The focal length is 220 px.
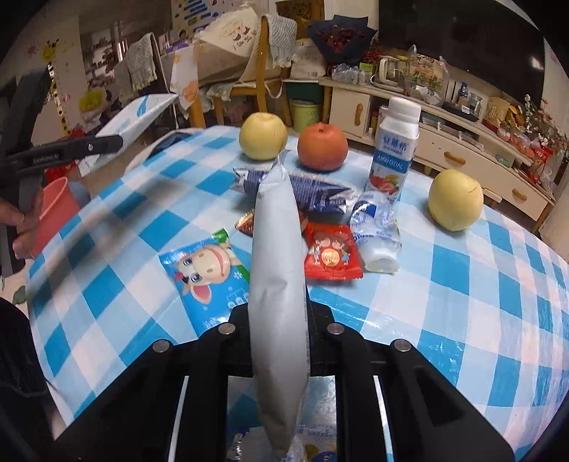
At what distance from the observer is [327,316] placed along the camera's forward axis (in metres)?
0.091

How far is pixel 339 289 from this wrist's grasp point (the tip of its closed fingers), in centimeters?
8.0

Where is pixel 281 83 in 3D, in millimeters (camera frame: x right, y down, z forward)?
(4, -1072, 1309)

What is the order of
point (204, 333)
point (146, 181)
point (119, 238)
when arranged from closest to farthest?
1. point (204, 333)
2. point (119, 238)
3. point (146, 181)

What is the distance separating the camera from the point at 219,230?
0.229m

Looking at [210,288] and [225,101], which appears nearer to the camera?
[210,288]

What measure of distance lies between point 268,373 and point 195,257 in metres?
0.150

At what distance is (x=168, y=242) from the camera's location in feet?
0.768

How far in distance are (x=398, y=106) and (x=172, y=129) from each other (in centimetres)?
153.3

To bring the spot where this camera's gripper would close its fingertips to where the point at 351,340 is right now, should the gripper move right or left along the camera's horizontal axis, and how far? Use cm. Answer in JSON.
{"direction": "right", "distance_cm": 2.5}

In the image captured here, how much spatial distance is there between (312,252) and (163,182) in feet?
0.926

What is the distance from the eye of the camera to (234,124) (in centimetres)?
167.6

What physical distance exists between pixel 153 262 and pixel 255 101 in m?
1.951

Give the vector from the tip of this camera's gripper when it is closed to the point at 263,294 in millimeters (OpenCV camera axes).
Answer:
(-7, -14, -54)

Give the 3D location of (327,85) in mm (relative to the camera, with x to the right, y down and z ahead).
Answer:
(284, -901, 1101)

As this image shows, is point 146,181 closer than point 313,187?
No

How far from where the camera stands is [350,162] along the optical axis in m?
0.340

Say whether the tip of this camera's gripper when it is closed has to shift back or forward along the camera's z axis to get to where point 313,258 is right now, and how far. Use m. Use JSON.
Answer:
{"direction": "forward", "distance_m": 0.061}

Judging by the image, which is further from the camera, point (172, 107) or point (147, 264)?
point (172, 107)

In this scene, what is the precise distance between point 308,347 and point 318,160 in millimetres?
273

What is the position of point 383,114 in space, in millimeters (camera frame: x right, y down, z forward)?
(573, -658, 997)

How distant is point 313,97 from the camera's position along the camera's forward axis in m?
1.273

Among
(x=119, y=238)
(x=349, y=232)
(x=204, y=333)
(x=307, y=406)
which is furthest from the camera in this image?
(x=119, y=238)

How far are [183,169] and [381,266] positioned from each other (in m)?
0.345

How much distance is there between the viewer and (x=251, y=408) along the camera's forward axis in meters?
0.120

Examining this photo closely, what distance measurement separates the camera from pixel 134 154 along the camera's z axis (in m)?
1.605

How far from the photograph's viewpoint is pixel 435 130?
0.899 meters
